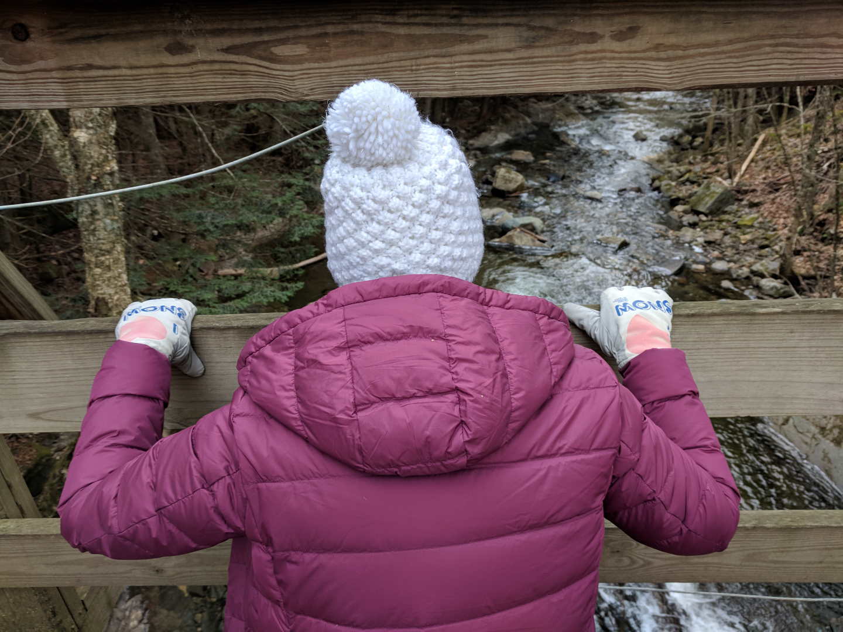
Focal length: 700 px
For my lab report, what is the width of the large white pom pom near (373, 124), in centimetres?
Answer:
My estimate is 12.9 centimetres.
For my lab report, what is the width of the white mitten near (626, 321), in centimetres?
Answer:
My estimate is 11.9 centimetres.
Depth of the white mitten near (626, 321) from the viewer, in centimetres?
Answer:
About 105.3 centimetres.
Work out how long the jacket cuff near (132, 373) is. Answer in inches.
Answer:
close to 4.3 inches
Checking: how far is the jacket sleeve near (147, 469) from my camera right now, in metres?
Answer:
Around 0.927 metres.
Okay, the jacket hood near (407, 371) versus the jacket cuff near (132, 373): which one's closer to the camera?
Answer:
The jacket hood, it seems.
